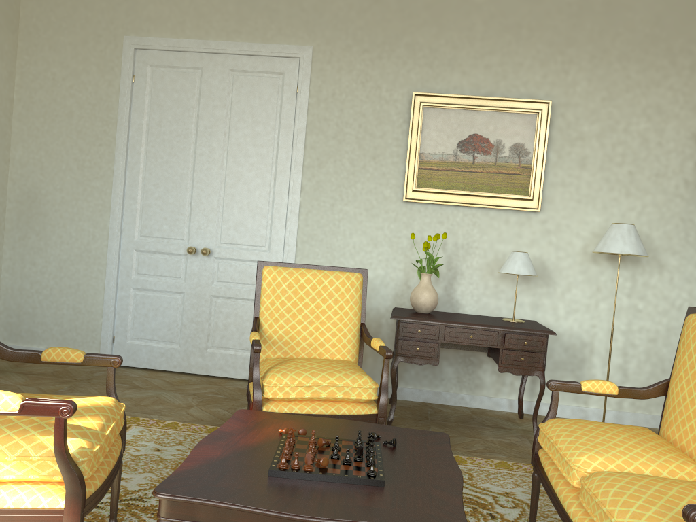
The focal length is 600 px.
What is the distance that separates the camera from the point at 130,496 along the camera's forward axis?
272cm

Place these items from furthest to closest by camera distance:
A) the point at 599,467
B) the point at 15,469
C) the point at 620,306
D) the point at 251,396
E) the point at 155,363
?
the point at 155,363 > the point at 620,306 > the point at 251,396 > the point at 599,467 > the point at 15,469

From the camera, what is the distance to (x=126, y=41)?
5.09 m

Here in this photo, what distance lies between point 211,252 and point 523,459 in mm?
2922

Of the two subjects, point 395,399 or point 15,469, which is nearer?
point 15,469

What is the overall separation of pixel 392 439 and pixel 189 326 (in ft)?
10.7

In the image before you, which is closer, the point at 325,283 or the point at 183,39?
the point at 325,283

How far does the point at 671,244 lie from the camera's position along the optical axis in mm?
4706

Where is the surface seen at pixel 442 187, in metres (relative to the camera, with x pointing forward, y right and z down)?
(4.87, 0.77, -0.59)

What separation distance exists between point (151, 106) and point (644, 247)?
406 cm

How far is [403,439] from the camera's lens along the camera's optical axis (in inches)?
91.9

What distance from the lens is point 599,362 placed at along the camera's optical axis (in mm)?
4779

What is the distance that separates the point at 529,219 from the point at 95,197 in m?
3.63

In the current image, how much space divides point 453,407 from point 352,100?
261cm

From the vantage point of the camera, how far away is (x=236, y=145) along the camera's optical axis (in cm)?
505

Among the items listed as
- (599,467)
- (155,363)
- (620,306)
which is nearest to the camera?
(599,467)

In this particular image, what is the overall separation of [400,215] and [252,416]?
9.09ft

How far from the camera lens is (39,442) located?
183 cm

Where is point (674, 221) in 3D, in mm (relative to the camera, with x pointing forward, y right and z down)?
(4701, 2547, -305)

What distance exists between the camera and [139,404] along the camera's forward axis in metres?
4.18

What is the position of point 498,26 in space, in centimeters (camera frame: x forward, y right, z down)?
(481, 120, -187)

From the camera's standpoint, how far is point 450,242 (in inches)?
192

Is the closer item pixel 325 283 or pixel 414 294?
pixel 325 283
